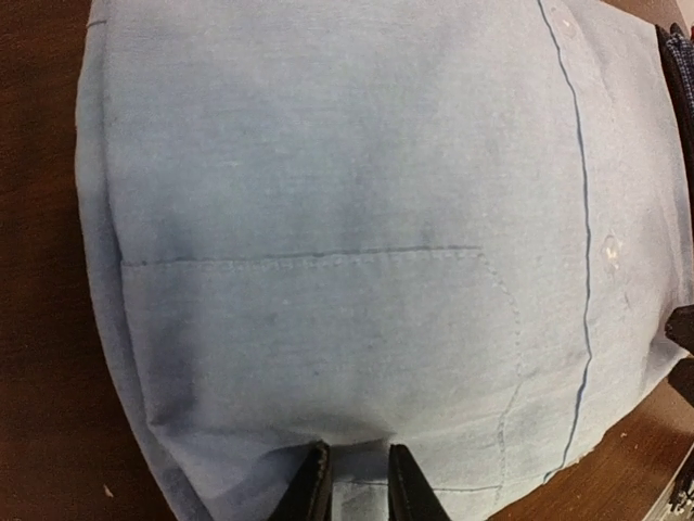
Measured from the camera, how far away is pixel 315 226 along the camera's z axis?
0.257ft

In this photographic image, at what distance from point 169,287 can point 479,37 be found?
10.9 centimetres

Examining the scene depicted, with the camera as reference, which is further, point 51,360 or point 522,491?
point 522,491

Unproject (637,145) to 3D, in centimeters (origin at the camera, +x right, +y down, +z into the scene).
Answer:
(14.2, -6.3, 13.9)

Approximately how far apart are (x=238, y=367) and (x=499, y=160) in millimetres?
87

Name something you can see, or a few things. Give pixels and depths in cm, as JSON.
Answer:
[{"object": "blue cloth", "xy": [325, 217], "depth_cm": 7.9}]

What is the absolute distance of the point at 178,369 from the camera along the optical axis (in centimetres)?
7.1

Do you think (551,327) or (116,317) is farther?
(551,327)

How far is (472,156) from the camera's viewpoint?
0.299 ft

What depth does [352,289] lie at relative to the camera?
0.082m

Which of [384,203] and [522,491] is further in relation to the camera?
[522,491]

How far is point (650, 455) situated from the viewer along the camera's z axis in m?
0.222

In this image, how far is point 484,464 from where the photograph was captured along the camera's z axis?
0.105m

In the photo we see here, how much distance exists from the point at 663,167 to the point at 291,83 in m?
0.206

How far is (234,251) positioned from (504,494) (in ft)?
0.409

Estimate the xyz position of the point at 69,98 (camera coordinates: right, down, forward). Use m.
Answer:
(-0.076, -0.046, 0.069)

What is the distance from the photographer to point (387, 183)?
83mm

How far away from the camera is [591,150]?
120mm
